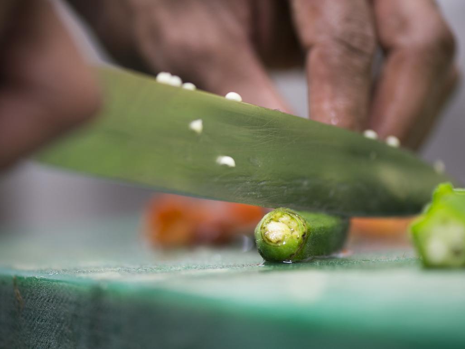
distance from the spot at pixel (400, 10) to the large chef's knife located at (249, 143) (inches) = 6
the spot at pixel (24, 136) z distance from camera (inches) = 17
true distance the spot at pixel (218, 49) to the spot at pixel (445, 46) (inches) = 4
